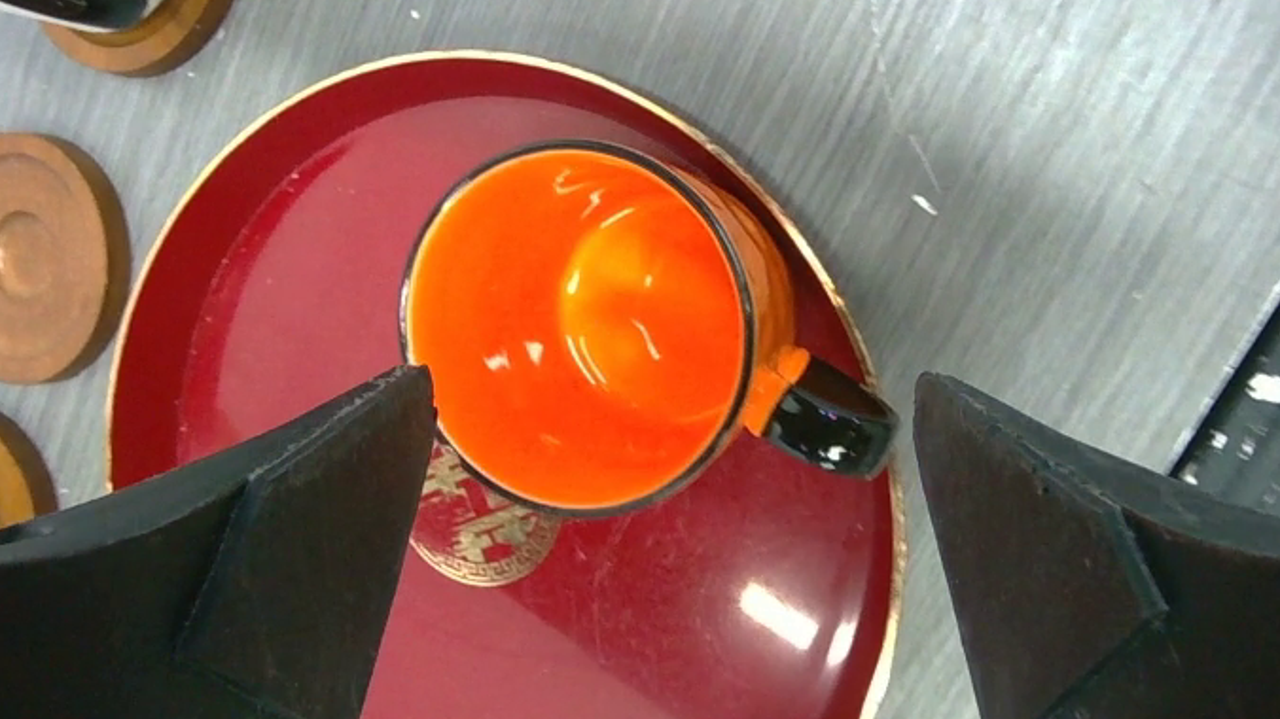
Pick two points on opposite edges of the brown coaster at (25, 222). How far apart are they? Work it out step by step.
True size ≈ 10.6 cm
Edge pixels: (29, 135), (29, 383)
Apparent size = 383 - 135 = 248 px
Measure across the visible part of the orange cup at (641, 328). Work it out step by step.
True size ≈ 7.8 cm
Edge pixels: (615, 147), (665, 495)
Apparent size = sqrt((665 - 615)^2 + (495 - 147)^2) = 352 px
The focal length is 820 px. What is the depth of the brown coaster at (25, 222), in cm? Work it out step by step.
Distance = focal length * true size / apparent size = 820 * 10.6 / 248 = 35.0 cm
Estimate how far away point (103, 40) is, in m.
0.327
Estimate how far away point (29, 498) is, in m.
0.353
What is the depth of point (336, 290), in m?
0.310
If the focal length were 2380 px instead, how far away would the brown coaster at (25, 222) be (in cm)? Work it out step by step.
Distance = focal length * true size / apparent size = 2380 * 10.6 / 248 = 101.7 cm
